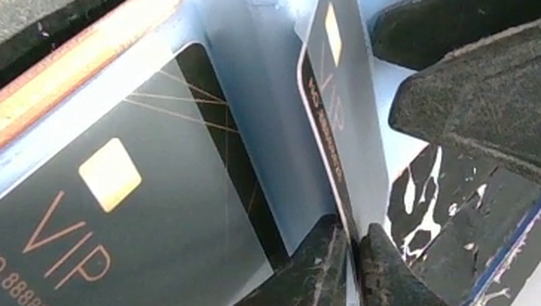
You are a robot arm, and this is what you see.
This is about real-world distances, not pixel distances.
Measure the straight-line distance from pixel (403,127) to pixel (486,118).
Answer: 1.8 centimetres
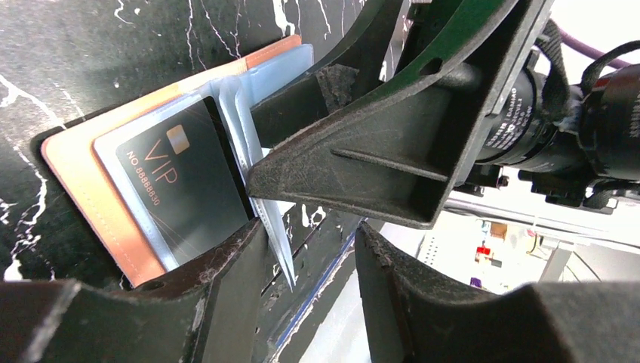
Measure the straight-line distance from pixel (481,103) to pixel (601,89).
(A) 4.2 centimetres
(B) 8.6 centimetres
(C) 2.1 centimetres
(D) 17.2 centimetres
Answer: (B)
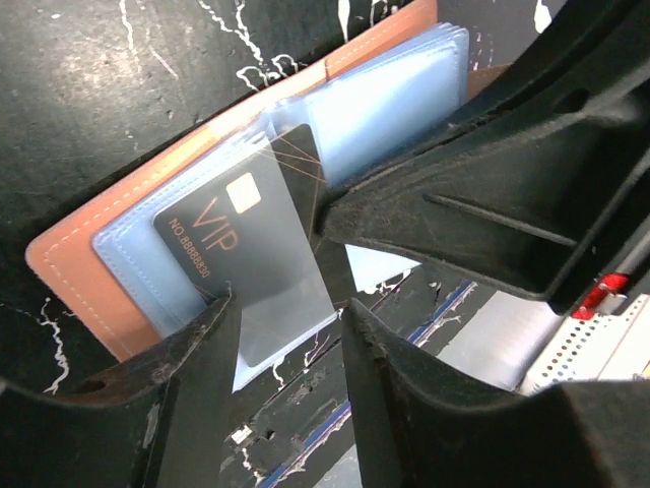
Measure the straight-line distance from pixel (503,324) to pixel (233,282).
(A) 11.6 centimetres
(B) 21.9 centimetres
(C) 41.2 centimetres
(D) 6.2 centimetres
Answer: (C)
